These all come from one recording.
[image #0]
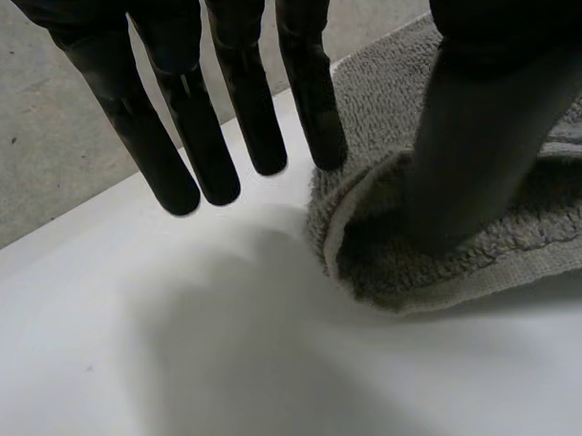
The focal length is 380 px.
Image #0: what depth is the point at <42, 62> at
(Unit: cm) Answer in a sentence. It's about 43.8 cm away.
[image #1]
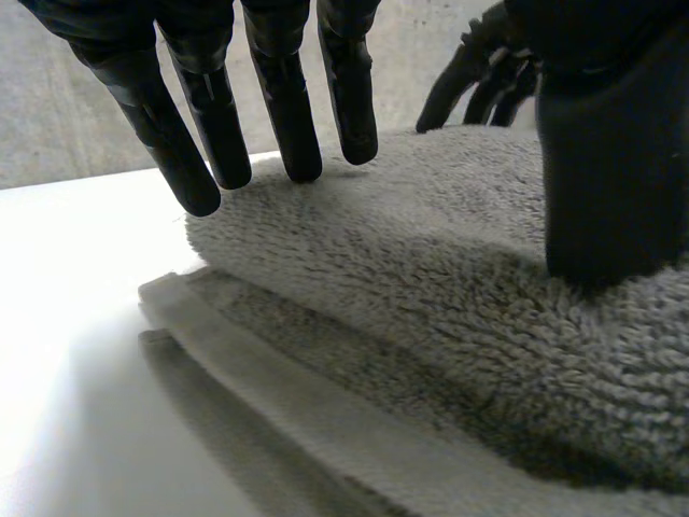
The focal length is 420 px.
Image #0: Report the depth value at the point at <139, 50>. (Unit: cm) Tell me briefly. Close to 49.5 cm.
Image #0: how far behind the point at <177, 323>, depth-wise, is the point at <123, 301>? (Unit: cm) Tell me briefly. By about 3.3 cm.
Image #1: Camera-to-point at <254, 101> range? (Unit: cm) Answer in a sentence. I'd say 67.1 cm.
